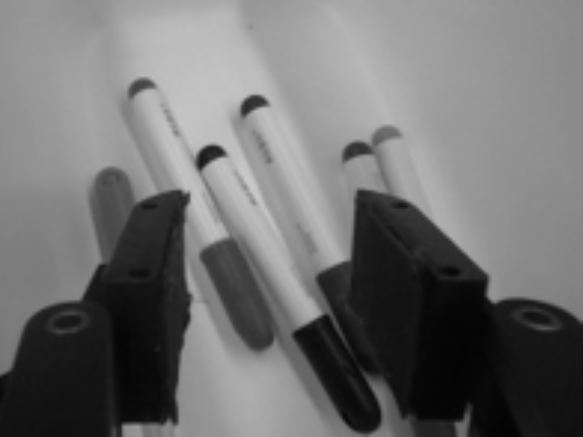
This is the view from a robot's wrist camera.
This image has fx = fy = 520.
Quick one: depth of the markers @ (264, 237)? approximately 22.1 cm
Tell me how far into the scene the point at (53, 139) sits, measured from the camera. approximately 20.7 cm
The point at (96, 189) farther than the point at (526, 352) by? approximately 14.5 cm
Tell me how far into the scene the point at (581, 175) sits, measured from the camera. approximately 18.9 cm
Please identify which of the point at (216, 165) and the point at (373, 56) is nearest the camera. the point at (216, 165)
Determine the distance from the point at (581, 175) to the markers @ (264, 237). approximately 11.7 cm
